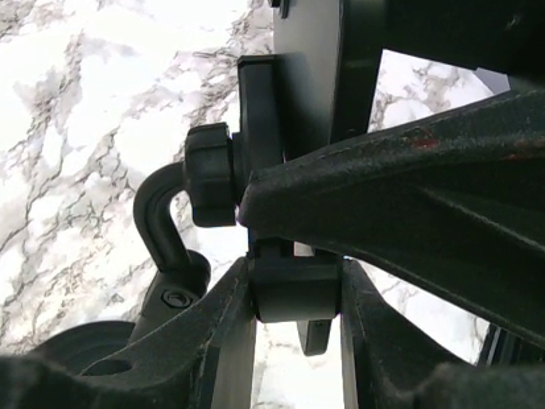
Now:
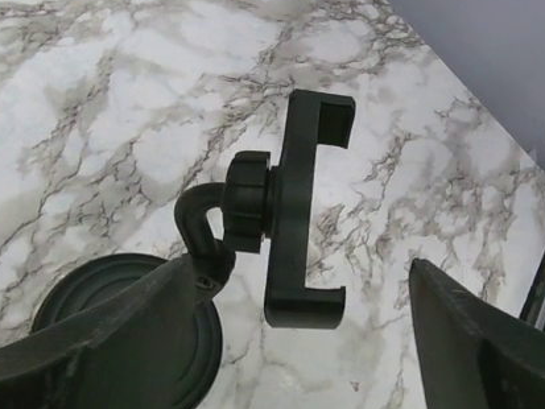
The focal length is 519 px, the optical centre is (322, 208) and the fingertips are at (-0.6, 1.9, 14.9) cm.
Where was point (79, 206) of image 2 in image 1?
[67, 208]
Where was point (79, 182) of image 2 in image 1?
[64, 183]
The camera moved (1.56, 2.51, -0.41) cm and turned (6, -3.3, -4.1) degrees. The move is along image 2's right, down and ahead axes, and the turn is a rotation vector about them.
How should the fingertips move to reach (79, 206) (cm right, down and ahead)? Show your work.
In image 1: (67, 208)
Lens distortion: small
Without the rotation = (67, 208) rotated by (-6, 3.3, 4.1) degrees = (101, 245)
Shift in y = 245 - 206 = 39 px
Pixels from centre = 245 - 208 = 37 px
Depth = (focal length · move down - pixels from centre · move ahead) / shift = (519 · 2.51 - 37 · (-0.41)) / 39 = (1302.69 - (-15.17)) / 39 = 1317.86 / 39 = 33.8 cm
Right of the camera ≈ -16.0 cm
Down from the camera ≈ -0.1 cm
From the fingertips = (right, down, depth) - fingertips = (-16.0, -0.1, 33.8) - (-0.6, 1.9, 14.9) = (-15.4, -2.0, 18.9) cm
Would the fingertips close on that exact spot? no
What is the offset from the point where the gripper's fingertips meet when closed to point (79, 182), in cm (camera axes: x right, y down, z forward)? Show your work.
In image 1: (64, 183)
Lens distortion: small
Without the rotation = (64, 183) rotated by (-6, 3.3, 4.1) degrees = (101, 220)
Shift in y = 220 - 182 = 38 px
Pixels from centre = 220 - 208 = 12 px
Depth = (focal length · move down - pixels from centre · move ahead) / shift = (519 · 2.51 - 12 · (-0.41)) / 38 = (1302.69 - (-4.92)) / 38 = 1307.61 / 38 = 34.4 cm
Right of the camera ≈ -16.3 cm
Down from the camera ≈ -1.7 cm
From the fingertips = (right, down, depth) - fingertips = (-16.3, -1.7, 34.4) - (-0.6, 1.9, 14.9) = (-15.7, -3.6, 19.5) cm
Would the fingertips close on that exact spot? no
